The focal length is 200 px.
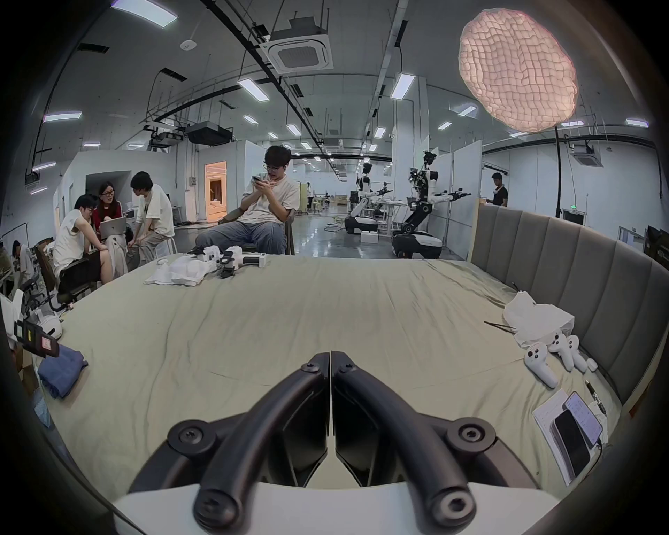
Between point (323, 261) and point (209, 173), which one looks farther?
point (209, 173)

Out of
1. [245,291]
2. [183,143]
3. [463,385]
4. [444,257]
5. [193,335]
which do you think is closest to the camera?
[463,385]

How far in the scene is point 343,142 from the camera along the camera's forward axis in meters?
6.74

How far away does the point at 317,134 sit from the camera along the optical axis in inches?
264.44

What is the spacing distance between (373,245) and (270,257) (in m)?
2.51

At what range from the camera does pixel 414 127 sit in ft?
15.20

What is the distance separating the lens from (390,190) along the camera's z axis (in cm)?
377.6

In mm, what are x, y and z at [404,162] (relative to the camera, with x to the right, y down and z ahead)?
(2014, -3072, 5005)

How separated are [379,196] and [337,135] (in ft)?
15.01

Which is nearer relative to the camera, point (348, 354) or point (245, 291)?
point (348, 354)

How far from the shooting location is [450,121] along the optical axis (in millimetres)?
4830

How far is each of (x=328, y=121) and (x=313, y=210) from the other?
144.02 inches

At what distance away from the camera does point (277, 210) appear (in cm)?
148.4

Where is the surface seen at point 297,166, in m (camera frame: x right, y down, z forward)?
(-1.410, -3.861, 6.815)

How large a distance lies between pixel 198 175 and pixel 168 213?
6.15 metres

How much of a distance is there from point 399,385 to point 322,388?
0.31 meters

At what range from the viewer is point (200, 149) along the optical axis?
18.032 feet

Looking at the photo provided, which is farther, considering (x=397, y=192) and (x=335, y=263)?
(x=397, y=192)

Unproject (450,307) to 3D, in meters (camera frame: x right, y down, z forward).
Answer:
(0.370, 0.126, 0.558)

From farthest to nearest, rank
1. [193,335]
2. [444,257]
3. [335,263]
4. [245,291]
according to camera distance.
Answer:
1. [444,257]
2. [335,263]
3. [245,291]
4. [193,335]

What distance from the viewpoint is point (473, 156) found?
2010 millimetres

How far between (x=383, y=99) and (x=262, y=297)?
710.0 centimetres

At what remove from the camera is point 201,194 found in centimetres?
605.1
